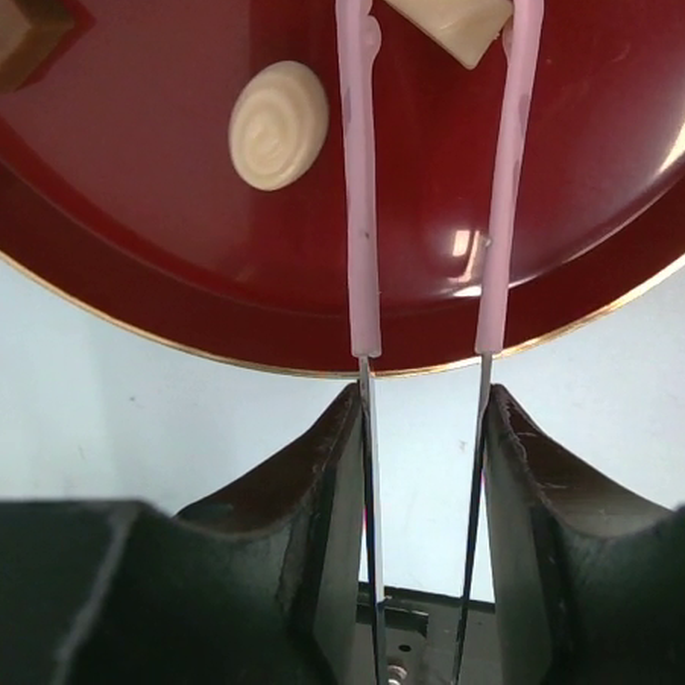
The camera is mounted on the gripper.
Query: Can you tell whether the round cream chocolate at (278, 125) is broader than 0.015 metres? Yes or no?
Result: yes
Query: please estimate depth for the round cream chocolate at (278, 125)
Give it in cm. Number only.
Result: 17.0
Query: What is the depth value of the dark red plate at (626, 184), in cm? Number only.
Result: 18.5
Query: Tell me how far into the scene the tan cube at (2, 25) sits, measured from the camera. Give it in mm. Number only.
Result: 160
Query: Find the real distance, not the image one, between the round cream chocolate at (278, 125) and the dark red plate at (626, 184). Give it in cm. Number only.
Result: 10.7
